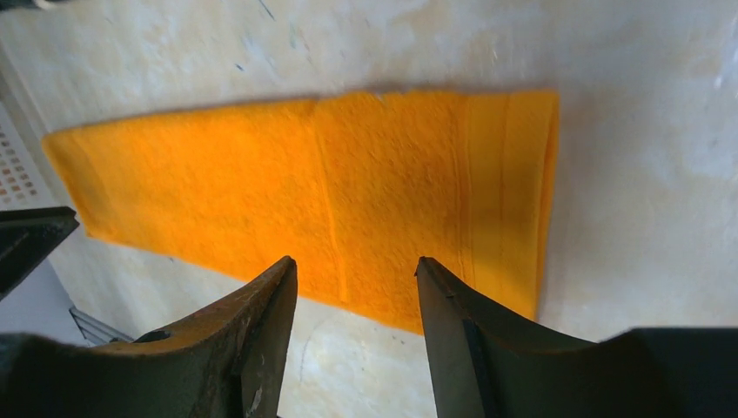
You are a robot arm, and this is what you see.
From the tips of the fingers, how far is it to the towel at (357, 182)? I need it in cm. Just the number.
4.5
